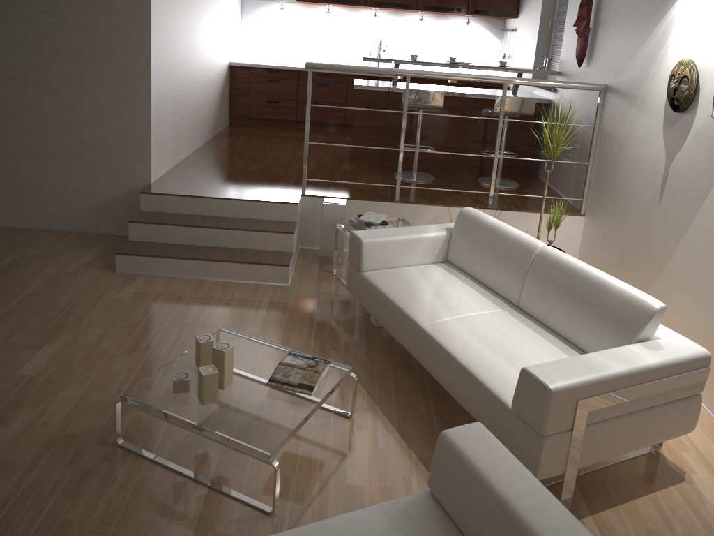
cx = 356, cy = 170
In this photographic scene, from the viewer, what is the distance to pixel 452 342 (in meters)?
2.86

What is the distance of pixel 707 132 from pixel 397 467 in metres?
2.39

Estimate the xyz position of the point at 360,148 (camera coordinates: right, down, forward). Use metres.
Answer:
(0.03, -0.22, 6.12)

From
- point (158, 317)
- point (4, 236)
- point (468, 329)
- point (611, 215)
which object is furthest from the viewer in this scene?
point (4, 236)

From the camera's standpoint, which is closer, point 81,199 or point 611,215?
point 611,215

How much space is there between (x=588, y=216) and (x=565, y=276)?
2042 millimetres

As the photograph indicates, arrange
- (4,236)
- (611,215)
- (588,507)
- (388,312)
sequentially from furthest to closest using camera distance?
1. (4,236)
2. (611,215)
3. (388,312)
4. (588,507)

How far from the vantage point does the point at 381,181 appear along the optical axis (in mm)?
5526

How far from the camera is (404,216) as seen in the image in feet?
16.2

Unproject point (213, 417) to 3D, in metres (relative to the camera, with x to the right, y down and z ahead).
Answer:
(-0.57, 0.97, 2.41)

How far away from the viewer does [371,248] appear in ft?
11.9

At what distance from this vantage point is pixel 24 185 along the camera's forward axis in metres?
4.88

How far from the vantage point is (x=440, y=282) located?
11.5 ft

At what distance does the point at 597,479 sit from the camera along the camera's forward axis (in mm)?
2592

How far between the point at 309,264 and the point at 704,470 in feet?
9.20

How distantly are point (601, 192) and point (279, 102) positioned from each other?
4.29 meters

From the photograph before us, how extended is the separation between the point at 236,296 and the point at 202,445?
1.46m

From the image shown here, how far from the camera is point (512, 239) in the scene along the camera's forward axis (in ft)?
11.1

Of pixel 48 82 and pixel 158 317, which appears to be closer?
pixel 158 317

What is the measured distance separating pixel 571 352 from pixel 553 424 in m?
0.66

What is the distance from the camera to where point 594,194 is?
4.78m

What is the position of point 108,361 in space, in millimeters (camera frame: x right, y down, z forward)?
(-1293, 996, 3177)
